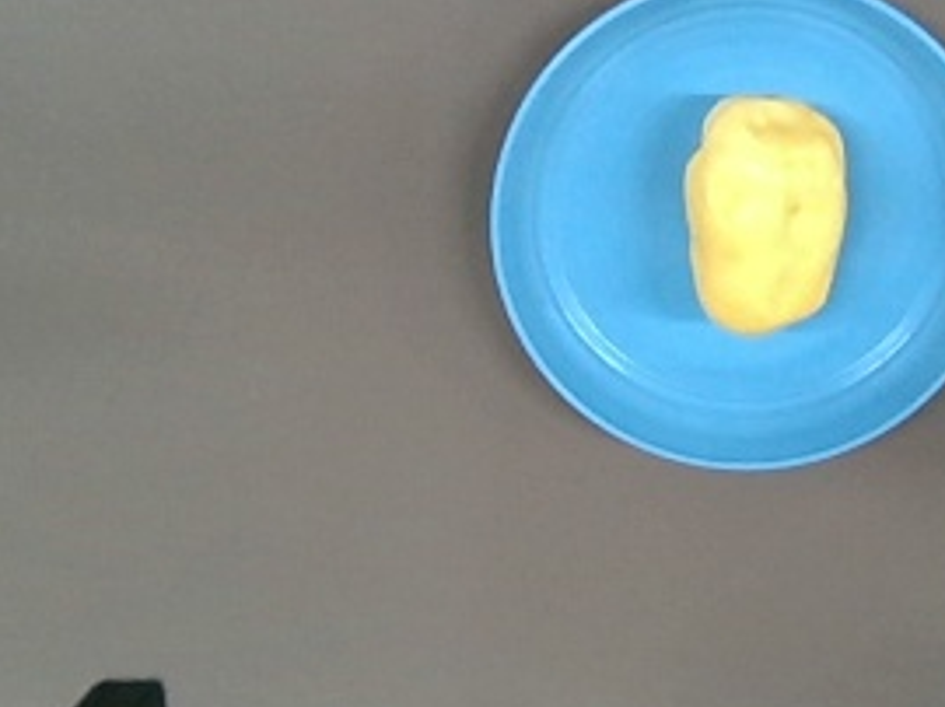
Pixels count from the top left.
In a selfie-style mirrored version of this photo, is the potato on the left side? Yes
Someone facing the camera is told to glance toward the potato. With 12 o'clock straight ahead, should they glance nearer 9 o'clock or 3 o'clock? 9 o'clock
